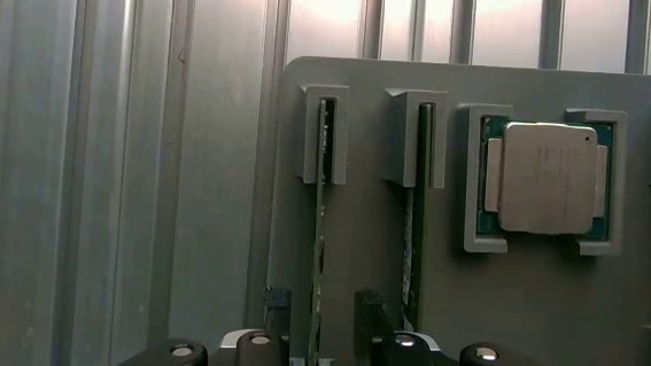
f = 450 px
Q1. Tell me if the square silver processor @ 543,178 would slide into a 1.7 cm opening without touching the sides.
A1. no

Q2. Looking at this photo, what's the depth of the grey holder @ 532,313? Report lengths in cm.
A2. 18.8

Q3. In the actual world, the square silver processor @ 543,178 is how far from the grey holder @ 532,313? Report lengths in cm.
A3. 6.0

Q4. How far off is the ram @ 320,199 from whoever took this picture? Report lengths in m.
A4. 0.162

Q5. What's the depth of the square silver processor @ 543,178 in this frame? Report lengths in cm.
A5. 17.4

